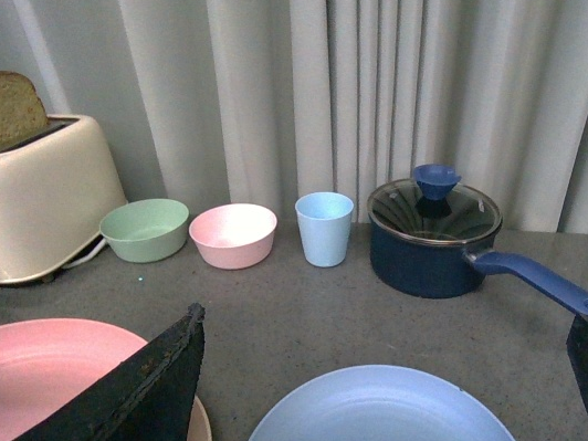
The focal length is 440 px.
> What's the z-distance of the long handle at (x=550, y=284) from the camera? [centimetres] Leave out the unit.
41.3
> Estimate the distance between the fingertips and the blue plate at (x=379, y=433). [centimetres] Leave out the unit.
31.5
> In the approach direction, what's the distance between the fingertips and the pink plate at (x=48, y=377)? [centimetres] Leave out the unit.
20.3
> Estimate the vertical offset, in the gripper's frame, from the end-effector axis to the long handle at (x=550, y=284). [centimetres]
18.4 down
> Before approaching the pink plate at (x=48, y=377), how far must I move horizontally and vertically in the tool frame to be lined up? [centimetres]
28.5 to the left, 25.3 down
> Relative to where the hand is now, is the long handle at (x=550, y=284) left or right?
right
